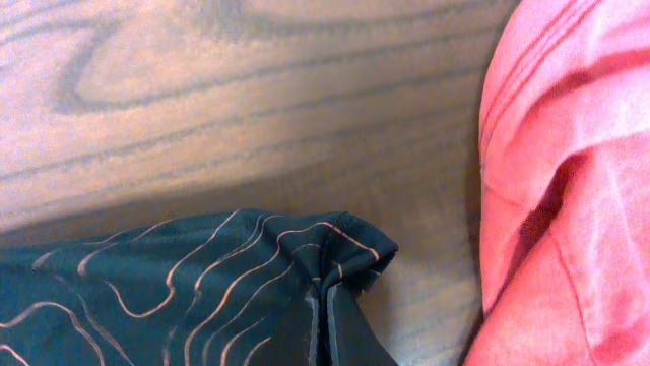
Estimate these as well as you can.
the spot at (503, 192) depth value (mm) ... 117
distance between the spot at (176, 188) and the spot at (548, 123) (mm) ... 157
nearest pick (the spot at (548, 123), the spot at (134, 297)) ... spot at (548, 123)
Euclidean the spot at (567, 314)–the spot at (503, 192) (mm) ... 46
the spot at (107, 175) depth (mm) ... 164
the spot at (176, 188) depth (from camera) (mm) ... 157
the spot at (567, 314) distance from lens (mm) ... 112
